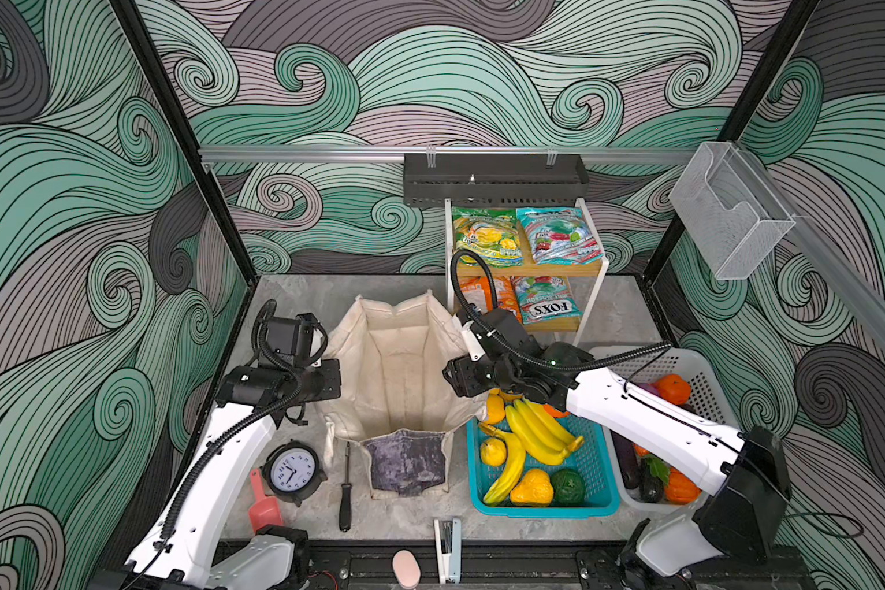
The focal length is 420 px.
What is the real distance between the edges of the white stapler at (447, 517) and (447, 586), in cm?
10.8
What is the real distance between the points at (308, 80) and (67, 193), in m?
0.479
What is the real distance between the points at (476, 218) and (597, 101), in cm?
38.4
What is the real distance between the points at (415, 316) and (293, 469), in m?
0.394
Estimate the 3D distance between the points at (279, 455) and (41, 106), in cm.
69.2
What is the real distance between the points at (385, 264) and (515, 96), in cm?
57.0
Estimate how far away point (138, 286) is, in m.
0.811
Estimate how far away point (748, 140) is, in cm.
89.8
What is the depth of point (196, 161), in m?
0.962
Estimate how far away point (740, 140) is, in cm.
91.9
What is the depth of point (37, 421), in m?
0.603
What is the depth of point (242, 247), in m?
1.181
